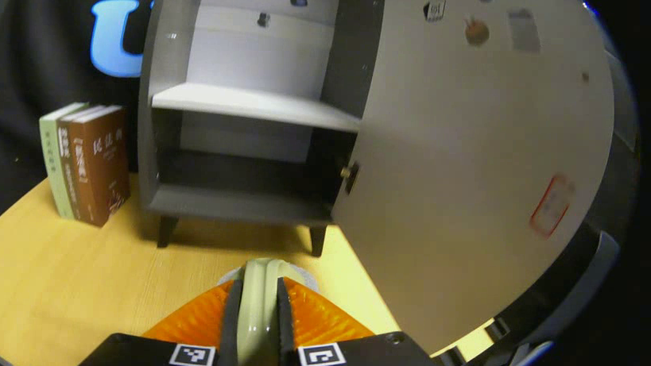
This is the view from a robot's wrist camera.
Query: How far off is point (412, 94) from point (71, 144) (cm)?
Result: 55.7 cm
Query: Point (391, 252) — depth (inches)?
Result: 12.6 in
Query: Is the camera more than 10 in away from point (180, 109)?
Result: yes
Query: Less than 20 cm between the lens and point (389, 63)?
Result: no
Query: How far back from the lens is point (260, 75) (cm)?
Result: 56.5 cm
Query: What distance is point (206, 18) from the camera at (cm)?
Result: 44.5 cm
